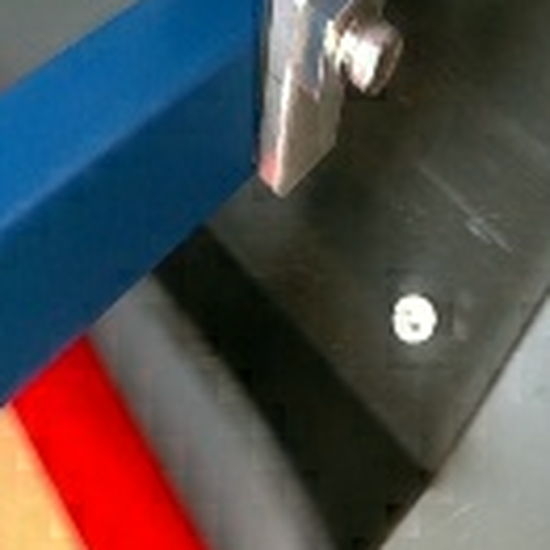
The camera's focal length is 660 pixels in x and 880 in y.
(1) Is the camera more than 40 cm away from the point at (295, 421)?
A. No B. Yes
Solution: A. No
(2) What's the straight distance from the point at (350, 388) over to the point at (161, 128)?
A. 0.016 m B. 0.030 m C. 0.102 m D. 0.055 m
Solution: C. 0.102 m
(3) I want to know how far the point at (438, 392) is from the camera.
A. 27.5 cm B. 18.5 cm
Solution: B. 18.5 cm
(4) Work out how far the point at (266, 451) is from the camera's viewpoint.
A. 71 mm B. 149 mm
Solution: B. 149 mm
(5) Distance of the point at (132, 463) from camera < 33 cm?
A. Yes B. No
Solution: A. Yes
